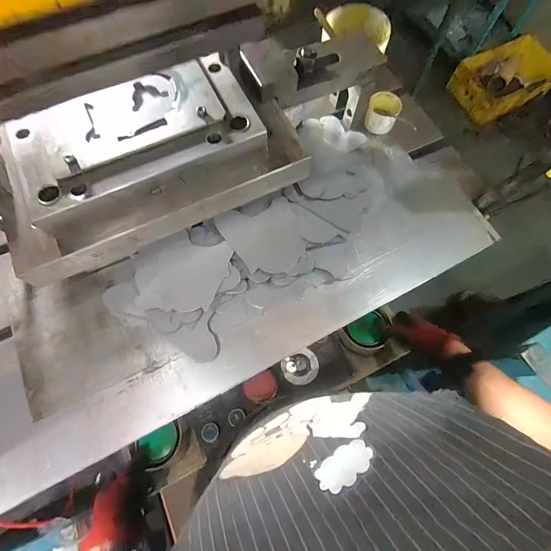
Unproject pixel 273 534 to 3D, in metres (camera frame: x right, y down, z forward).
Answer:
(-0.001, 0.166, 0.206)

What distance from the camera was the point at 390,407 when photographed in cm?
27.5

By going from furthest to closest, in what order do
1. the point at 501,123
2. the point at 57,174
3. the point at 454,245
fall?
1. the point at 501,123
2. the point at 454,245
3. the point at 57,174

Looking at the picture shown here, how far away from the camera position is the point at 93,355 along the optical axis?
532 mm

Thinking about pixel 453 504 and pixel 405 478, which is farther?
pixel 405 478

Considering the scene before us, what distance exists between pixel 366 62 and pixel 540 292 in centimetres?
108.0

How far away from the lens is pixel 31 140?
0.432 metres

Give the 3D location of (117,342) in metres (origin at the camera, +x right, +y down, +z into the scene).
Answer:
(-0.262, 0.110, 0.533)

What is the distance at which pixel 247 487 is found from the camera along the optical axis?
0.243 m

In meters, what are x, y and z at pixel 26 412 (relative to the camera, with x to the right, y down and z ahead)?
(-0.397, 0.219, 0.515)

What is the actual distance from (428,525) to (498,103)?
93.90 inches

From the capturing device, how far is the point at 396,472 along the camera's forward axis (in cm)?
21.0

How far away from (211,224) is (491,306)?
1317 millimetres

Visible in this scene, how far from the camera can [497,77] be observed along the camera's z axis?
6.161ft

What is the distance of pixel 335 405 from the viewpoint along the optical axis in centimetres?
32.7

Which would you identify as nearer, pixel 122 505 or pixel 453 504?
pixel 453 504

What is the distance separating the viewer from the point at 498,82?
1.839 m

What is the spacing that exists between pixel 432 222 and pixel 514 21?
2.184 meters

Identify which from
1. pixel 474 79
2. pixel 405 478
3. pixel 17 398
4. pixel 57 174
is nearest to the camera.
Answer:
pixel 405 478

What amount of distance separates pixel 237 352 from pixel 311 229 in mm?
243

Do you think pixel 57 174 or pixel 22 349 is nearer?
pixel 57 174

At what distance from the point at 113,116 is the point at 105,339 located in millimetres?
343

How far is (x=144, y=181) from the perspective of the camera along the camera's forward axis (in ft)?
1.407
